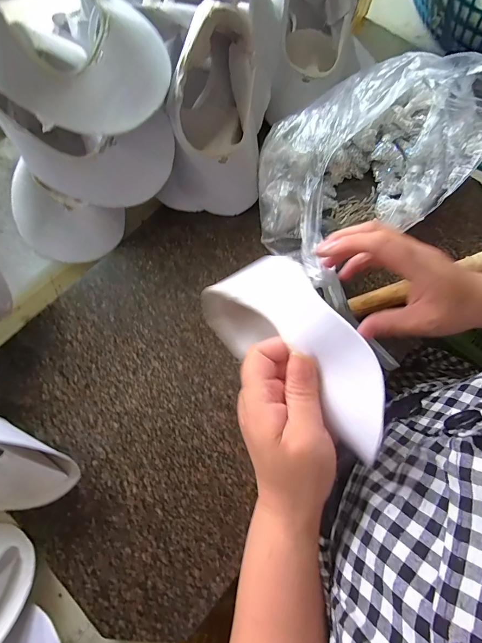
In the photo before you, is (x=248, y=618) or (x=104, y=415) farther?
(x=104, y=415)

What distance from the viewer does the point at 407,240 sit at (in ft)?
0.83

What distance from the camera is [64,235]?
1.218 ft

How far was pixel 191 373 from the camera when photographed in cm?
34.7

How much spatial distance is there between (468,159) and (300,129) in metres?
0.19

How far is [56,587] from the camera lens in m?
0.30

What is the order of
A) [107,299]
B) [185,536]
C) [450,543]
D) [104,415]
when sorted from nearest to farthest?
[450,543], [185,536], [104,415], [107,299]

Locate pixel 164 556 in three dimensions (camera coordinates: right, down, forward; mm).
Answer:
(-72, 220, 295)

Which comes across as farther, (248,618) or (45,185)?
(45,185)

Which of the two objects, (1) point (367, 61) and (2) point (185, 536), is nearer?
(2) point (185, 536)

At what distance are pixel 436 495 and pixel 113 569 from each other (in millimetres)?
288

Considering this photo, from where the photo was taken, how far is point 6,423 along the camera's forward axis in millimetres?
276

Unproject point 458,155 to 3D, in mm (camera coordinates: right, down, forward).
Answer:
(250, -190, 359)

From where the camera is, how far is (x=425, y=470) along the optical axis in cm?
20.7

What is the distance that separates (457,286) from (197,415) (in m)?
0.27

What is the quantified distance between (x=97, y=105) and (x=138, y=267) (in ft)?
0.53

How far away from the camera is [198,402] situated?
13.25 inches

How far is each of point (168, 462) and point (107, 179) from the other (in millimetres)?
307

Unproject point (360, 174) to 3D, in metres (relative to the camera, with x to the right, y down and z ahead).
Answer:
(0.154, -0.189, 0.405)

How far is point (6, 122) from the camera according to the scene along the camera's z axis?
12.02 inches

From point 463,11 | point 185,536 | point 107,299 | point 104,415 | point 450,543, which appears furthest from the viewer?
point 463,11

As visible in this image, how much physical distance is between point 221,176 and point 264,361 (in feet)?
0.86

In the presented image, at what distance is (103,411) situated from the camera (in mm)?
335
